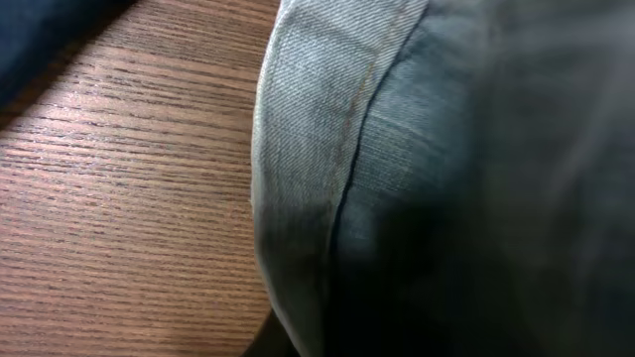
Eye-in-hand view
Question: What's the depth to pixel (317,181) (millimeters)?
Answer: 100 millimeters or so.

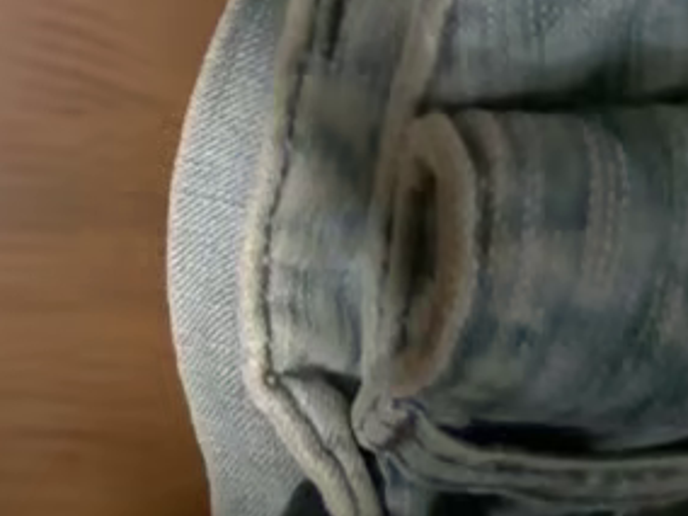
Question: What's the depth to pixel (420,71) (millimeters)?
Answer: 92 millimeters or so.

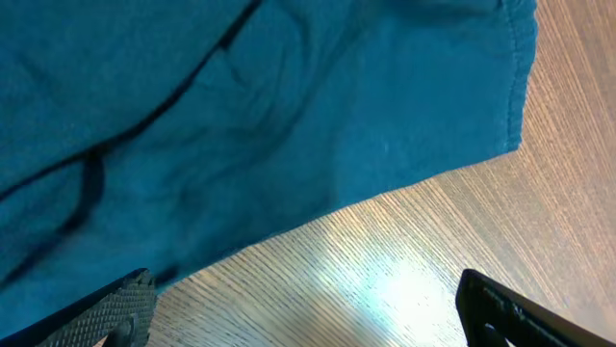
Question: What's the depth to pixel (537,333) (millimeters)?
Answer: 64 millimeters or so.

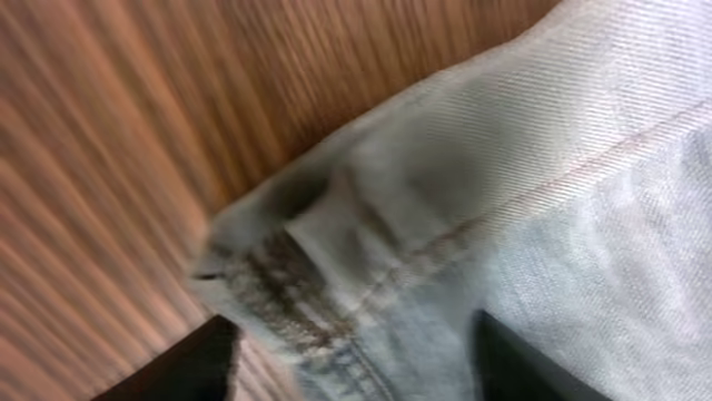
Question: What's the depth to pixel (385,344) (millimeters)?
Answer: 89 millimeters or so.

